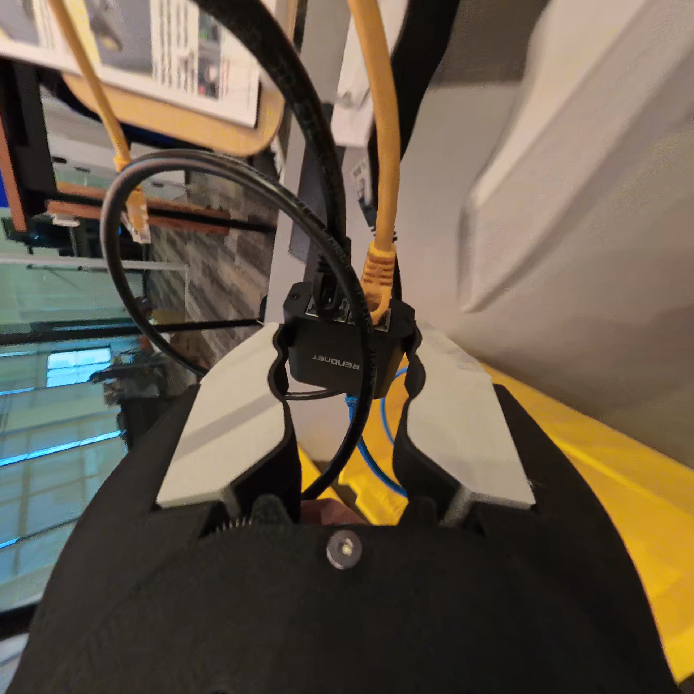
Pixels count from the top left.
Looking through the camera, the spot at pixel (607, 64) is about 1.6 in away.
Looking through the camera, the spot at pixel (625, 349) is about 9.3 in away.
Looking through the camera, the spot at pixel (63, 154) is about 104.1 in away.
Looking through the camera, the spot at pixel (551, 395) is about 11.0 in away.
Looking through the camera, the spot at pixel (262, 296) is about 88.9 in away.
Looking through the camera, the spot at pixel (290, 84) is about 2.4 in away.
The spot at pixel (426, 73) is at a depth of 3.6 in.
